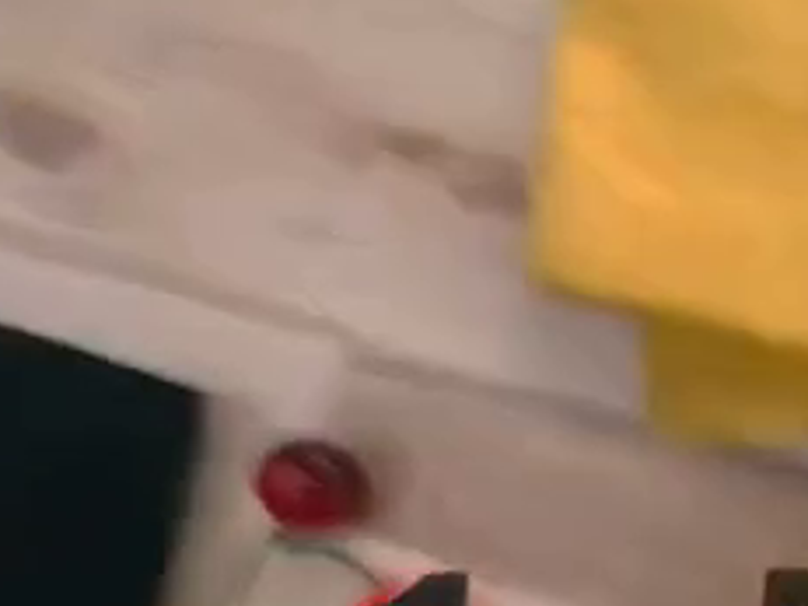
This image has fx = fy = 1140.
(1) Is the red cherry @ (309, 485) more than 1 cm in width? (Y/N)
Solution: Y.
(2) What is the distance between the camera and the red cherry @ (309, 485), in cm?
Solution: About 23.9 cm.
